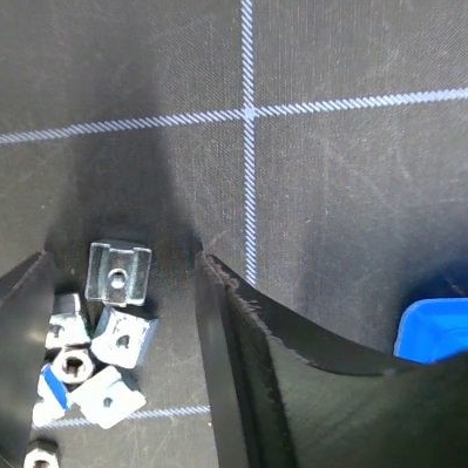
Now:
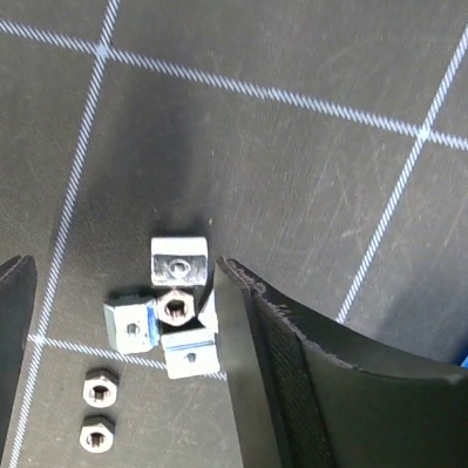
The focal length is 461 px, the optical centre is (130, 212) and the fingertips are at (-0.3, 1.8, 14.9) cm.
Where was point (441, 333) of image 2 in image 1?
[367, 304]
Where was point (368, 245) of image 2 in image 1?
[245, 241]
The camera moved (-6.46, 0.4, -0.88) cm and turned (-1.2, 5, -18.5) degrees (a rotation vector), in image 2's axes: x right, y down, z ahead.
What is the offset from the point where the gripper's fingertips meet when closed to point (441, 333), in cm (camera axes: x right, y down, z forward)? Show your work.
Match in image 1: (367, 304)
Lens distortion: small
Corrected for the turn = (367, 304) rotated by (1.2, -5, 18.5) degrees = (280, 352)
Parallax in x = 280 - 441 = -161 px
Pixels from centre = 280 - 130 = 150 px
Depth = (focal length × move right - pixels from centre × move ahead) / parallax = (461 × (-6.46) - 150 × (-0.88)) / (-161) = (-2978.06 - (-132)) / (-161) = -2846.06 / (-161) = 17.7 cm
Right of the camera ≈ 12.1 cm
Down from the camera ≈ 4.7 cm
From the fingertips = (right, down, depth) - fingertips = (12.1, 4.7, 17.7) - (-0.3, 1.8, 14.9) = (12.4, 2.9, 2.8) cm
Would the fingertips close on that exact spot? no
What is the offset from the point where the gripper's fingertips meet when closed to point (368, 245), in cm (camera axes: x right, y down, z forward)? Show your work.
Match in image 1: (245, 241)
Lens distortion: small
Corrected for the turn = (245, 241) rotated by (1.2, -5, 18.5) degrees = (190, 259)
Parallax in x = 190 - 368 = -178 px
Pixels from centre = 190 - 130 = 60 px
Depth = (focal length × move right - pixels from centre × move ahead) / parallax = (461 × (-6.46) - 60 × (-0.88)) / (-178) = (-2978.06 - (-52.8)) / (-178) = -2925.26 / (-178) = 16.4 cm
Right of the camera = (x - centre x) × depth / focal length = (368 - 130) × 16.4 / 461 = 8.5 cm
Down from the camera = (y - centre y) × depth / focal length = (245 - 212) × 16.4 / 461 = 1.2 cm
From the fingertips = (right, down, depth) - fingertips = (8.5, 1.2, 16.4) - (-0.3, 1.8, 14.9) = (8.8, -0.6, 1.5) cm
Would the fingertips close on that exact spot? no
